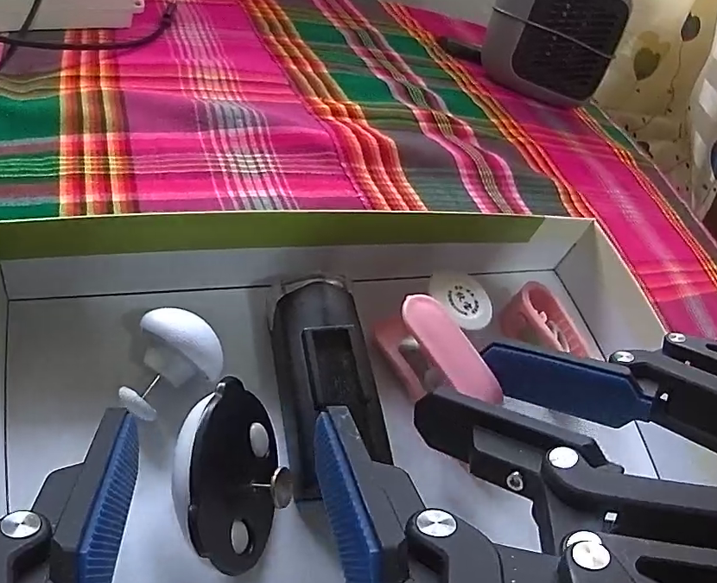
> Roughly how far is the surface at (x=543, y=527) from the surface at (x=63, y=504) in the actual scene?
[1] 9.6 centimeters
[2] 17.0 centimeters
[1] 9.6 centimeters
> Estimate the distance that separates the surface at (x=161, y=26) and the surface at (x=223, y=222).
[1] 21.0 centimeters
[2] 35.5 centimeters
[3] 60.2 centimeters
[1] 21.0 centimeters
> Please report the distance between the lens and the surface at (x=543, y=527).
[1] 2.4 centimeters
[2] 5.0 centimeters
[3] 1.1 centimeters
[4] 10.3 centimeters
[4] 10.3 centimeters
